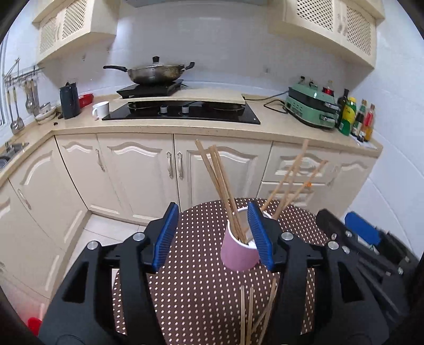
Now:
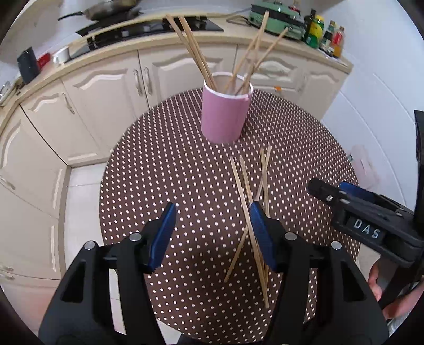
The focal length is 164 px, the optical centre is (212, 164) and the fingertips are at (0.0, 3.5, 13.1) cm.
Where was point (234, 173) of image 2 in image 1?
[241, 301]
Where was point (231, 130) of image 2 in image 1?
[247, 264]
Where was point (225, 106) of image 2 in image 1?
[243, 252]
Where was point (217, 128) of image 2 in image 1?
[234, 261]
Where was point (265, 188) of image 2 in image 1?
[267, 315]
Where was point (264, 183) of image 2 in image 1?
[267, 311]
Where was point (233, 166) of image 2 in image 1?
[242, 295]
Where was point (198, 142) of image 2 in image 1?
[215, 265]
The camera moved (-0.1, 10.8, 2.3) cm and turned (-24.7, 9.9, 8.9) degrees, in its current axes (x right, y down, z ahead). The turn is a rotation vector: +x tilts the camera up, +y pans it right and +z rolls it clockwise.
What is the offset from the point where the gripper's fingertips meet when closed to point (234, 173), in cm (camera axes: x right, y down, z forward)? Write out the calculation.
In image 1: (241, 301)
Lens distortion: too large to triangulate
Depth by eye ≈ 27.0 cm
Right of the camera = (x - centre x) * depth / focal length = (234 - 212) * 27.0 / 164 = 3.6 cm
Down from the camera = (y - centre y) * depth / focal length = (173 - 164) * 27.0 / 164 = 1.5 cm
From the fingertips = (right, down, depth) - fingertips = (3.6, 1.5, 27.0) - (0.0, 3.5, 13.1) = (3.6, -2.0, 13.9) cm
Would closing now pinch that exact spot? no
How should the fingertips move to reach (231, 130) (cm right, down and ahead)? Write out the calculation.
In image 1: (247, 264)
Lens distortion: too large to triangulate
Depth by eye ≈ 28.2 cm
Right of the camera = (x - centre x) * depth / focal length = (231 - 212) * 28.2 / 164 = 3.3 cm
Down from the camera = (y - centre y) * depth / focal length = (130 - 164) * 28.2 / 164 = -5.8 cm
From the fingertips = (right, down, depth) - fingertips = (3.3, -5.8, 28.2) - (0.0, 3.5, 13.1) = (3.3, -9.3, 15.1) cm
Would closing now pinch that exact spot? no
